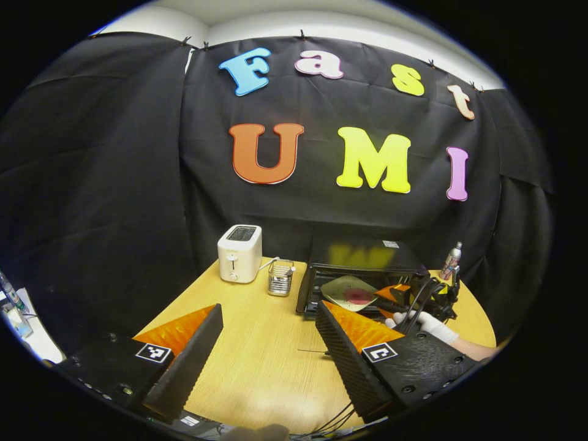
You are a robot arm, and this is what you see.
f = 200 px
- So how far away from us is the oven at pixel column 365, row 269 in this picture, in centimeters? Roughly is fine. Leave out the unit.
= 40
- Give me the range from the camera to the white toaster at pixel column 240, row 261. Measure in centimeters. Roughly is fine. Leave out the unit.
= 56
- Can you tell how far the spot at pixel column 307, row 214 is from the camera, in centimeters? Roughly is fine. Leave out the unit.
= 78
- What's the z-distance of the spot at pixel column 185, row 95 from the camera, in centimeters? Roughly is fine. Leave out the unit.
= 59
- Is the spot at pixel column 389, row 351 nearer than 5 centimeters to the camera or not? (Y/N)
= N.
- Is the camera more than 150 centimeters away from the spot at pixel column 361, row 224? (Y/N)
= N.
